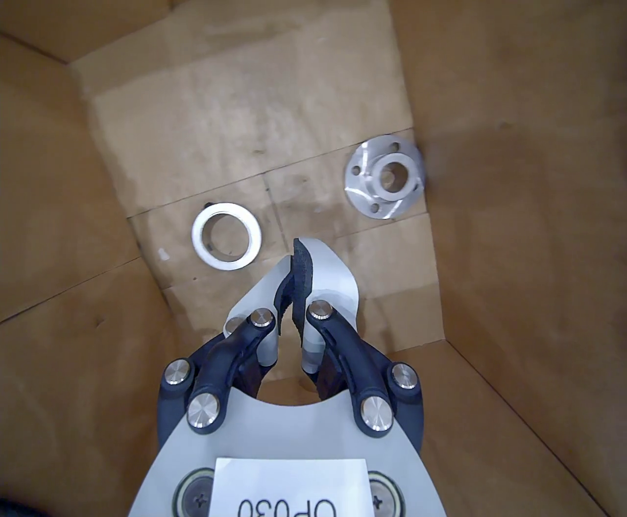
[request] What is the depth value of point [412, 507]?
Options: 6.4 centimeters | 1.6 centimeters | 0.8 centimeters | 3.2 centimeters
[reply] 6.4 centimeters
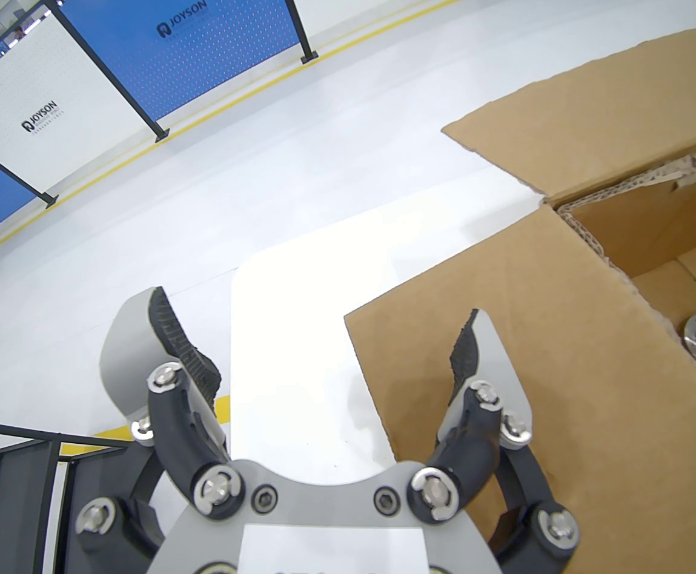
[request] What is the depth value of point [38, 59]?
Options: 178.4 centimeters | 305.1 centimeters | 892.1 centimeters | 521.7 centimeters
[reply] 178.4 centimeters
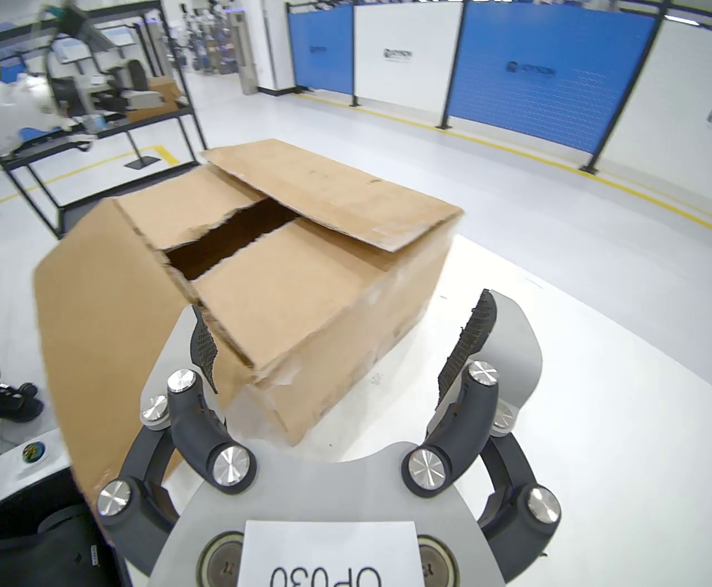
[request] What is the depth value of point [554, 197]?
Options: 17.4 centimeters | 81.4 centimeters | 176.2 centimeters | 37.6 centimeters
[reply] 176.2 centimeters
